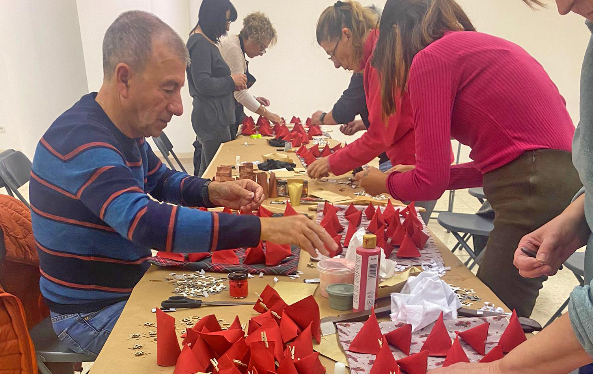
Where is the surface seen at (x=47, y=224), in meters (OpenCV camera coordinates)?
(-0.75, 0.11, 1.36)

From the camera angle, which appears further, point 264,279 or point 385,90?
point 385,90

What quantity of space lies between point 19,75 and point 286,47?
3687mm

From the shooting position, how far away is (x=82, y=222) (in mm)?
1348

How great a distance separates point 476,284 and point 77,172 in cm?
121

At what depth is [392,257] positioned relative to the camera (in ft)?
5.12

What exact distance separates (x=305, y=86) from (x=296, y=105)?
33 cm

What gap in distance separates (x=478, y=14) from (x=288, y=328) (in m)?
6.55

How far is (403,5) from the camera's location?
158cm

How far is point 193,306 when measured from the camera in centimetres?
122

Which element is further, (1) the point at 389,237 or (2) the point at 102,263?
(1) the point at 389,237

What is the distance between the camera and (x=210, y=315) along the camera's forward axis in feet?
3.36

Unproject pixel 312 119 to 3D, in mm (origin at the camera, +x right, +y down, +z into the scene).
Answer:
(137, -595, 3975)

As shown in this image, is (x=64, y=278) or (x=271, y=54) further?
(x=271, y=54)

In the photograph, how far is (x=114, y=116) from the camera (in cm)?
142

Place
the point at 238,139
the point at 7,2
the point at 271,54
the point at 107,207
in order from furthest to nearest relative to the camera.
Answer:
the point at 271,54
the point at 7,2
the point at 238,139
the point at 107,207

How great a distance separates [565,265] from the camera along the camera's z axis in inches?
90.7

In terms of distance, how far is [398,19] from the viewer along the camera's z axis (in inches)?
63.3

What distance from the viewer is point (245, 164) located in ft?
7.84

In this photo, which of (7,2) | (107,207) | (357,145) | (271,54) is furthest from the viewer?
(271,54)

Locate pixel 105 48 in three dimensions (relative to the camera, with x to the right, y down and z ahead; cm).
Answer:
(-58, -42, 136)

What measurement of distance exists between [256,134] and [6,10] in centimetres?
307

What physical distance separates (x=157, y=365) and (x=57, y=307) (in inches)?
24.5
